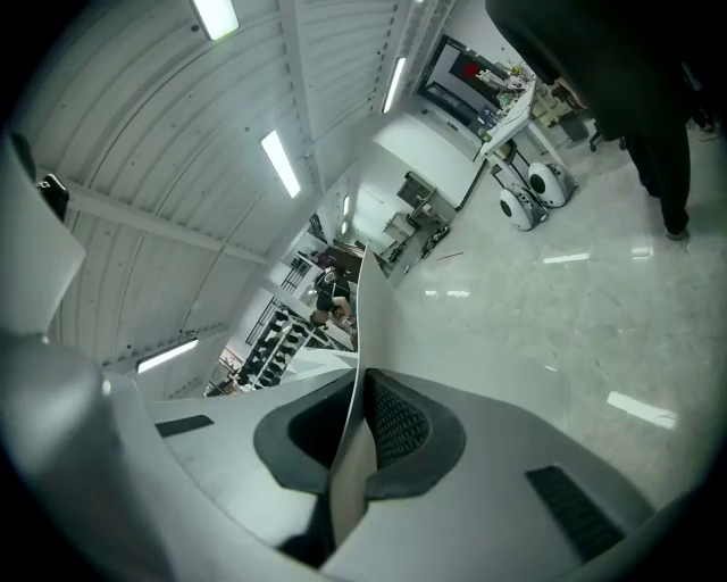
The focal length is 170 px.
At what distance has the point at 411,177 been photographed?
3.478m

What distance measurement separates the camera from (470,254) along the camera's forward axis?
87.10 inches

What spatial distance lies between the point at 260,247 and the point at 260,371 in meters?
2.816

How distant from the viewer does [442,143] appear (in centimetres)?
329.7

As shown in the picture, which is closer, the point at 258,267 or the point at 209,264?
the point at 209,264

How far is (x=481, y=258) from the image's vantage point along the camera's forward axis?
192.6 cm

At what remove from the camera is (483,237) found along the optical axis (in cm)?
212.1

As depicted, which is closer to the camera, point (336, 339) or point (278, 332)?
point (278, 332)

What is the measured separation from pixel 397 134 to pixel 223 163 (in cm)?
369.9

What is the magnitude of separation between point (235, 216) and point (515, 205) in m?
3.640

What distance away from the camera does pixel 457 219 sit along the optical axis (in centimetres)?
339.3

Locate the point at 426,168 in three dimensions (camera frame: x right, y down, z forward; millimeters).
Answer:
(1440, -2746, 3335)

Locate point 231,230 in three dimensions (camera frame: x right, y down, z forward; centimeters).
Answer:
(-216.7, -96.0, 232.5)

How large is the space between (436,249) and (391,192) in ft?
7.586

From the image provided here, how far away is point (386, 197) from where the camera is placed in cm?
483.7

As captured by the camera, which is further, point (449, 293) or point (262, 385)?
point (262, 385)

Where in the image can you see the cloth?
[373, 308]

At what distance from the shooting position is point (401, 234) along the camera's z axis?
5.591 meters
